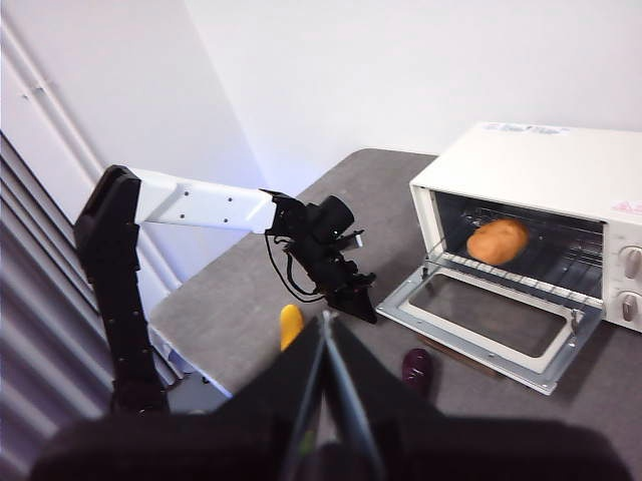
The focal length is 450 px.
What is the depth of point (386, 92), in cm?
116.9
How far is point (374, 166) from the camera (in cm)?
125.0
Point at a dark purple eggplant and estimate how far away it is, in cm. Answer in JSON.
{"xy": [416, 367], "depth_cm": 65.6}
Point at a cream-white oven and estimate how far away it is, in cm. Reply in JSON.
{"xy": [542, 165], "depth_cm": 65.3}
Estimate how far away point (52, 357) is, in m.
1.51
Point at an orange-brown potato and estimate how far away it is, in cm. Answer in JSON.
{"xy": [497, 241], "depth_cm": 67.7}
